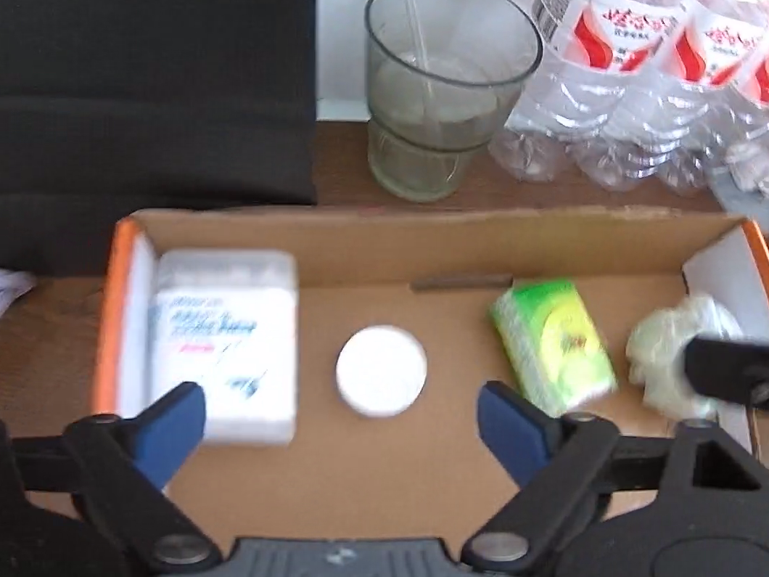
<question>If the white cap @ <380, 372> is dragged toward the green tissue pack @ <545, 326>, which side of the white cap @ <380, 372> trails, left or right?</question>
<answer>left</answer>
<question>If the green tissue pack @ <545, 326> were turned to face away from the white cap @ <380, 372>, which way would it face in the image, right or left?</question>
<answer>right</answer>
